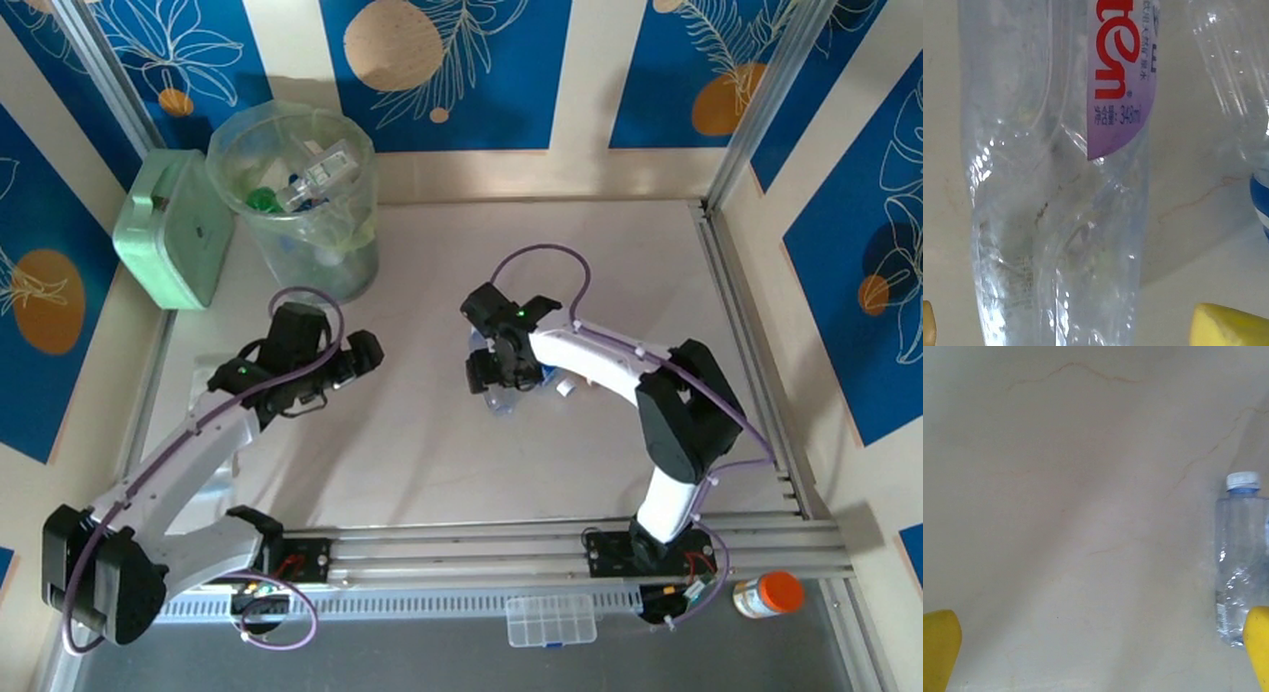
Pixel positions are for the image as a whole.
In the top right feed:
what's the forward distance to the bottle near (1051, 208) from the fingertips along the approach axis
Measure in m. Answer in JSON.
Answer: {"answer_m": 0.013}
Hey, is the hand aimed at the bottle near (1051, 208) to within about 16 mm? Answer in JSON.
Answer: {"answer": false}
